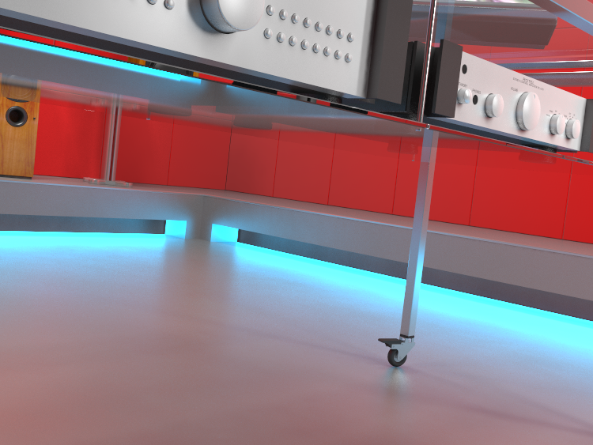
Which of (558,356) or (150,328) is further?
(558,356)

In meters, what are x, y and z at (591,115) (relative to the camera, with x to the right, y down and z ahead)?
(0.43, -0.16, 1.01)

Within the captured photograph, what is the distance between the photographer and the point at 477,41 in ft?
4.04

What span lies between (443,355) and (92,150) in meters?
3.05

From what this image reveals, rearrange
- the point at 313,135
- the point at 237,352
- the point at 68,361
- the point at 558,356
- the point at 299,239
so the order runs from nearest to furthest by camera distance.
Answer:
the point at 313,135
the point at 68,361
the point at 237,352
the point at 558,356
the point at 299,239

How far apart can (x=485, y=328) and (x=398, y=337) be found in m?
0.41

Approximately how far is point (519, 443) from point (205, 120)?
0.77 m

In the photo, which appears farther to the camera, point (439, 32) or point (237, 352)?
point (237, 352)

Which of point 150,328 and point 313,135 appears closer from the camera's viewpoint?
point 313,135

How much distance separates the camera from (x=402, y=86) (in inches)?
26.8

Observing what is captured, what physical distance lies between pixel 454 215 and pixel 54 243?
1996mm

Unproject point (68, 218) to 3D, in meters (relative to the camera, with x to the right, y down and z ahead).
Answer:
(-1.16, -0.02, 3.57)

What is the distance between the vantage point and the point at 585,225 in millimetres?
3207

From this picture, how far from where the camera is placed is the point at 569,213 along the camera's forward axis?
3261 millimetres

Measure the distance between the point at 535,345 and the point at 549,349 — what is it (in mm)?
53

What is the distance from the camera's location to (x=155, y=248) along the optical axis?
10.8 feet

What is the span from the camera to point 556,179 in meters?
3.31

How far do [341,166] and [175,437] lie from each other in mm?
3292

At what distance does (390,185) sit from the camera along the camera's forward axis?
13.1ft

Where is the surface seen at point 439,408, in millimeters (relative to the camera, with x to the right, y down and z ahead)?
(275, 358, 1353)

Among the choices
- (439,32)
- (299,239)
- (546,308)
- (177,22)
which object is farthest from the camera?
(299,239)

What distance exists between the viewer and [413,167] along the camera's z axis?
3.88m

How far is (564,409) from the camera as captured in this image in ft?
4.69
